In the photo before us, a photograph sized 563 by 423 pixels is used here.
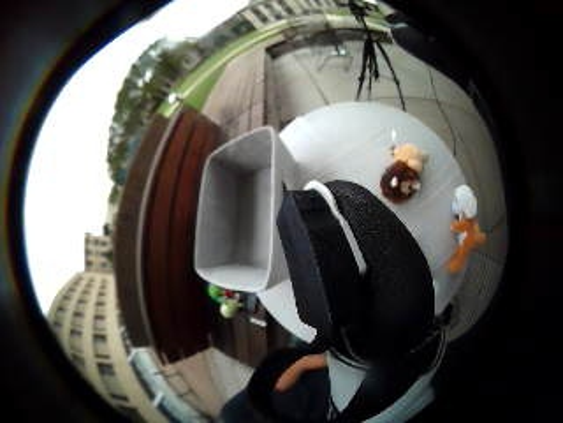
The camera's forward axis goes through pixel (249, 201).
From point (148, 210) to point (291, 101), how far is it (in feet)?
6.36

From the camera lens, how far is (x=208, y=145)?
4.358 ft

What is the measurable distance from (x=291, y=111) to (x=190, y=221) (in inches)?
63.08

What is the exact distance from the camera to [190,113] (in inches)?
48.26

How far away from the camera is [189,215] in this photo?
1061 mm

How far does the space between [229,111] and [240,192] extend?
1.44m

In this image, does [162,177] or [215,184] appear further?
[162,177]

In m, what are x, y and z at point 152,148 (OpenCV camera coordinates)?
(-0.945, -0.518, 1.080)

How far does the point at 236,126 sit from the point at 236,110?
308 mm

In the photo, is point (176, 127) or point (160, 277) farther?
point (176, 127)

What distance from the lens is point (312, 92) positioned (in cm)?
129.6

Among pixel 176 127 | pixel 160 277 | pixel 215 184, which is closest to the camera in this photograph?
pixel 215 184

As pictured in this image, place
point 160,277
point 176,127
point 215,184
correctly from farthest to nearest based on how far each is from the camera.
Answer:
point 176,127, point 160,277, point 215,184

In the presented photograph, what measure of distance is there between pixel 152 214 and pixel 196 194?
403 millimetres

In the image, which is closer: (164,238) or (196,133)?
(164,238)

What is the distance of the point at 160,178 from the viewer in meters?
0.96

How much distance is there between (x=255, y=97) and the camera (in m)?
1.27

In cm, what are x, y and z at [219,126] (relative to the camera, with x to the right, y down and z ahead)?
(-37.0, -91.4, 147.4)

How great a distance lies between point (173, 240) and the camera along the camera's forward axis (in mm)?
929

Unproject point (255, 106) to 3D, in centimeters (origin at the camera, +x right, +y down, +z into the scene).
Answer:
(6.0, -98.3, 121.6)

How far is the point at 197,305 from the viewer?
902mm

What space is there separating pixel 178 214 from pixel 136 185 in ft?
1.57

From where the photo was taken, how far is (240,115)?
4.306 feet
